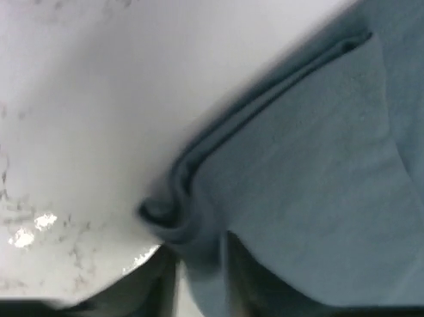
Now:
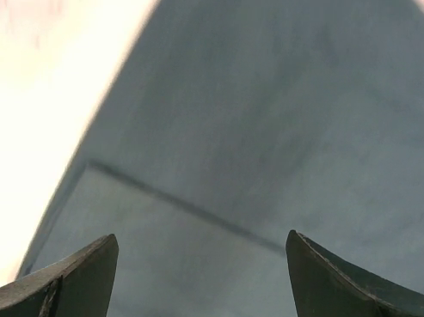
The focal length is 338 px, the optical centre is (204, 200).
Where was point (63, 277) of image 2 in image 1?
on the gripper
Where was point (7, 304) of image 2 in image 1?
on the gripper
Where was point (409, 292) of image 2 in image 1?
on the gripper
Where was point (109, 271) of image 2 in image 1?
on the gripper
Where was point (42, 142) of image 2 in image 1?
out of view
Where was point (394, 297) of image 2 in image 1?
on the gripper
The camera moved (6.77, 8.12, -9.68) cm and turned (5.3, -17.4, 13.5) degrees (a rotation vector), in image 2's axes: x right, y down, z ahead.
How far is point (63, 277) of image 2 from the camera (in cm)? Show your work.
Same point in image 1: it moves with the camera, so can't triangulate
Depth by eye ≈ 9.5 cm
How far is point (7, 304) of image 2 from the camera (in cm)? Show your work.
Same point in image 1: it moves with the camera, so can't triangulate
Depth by eye ≈ 7.3 cm
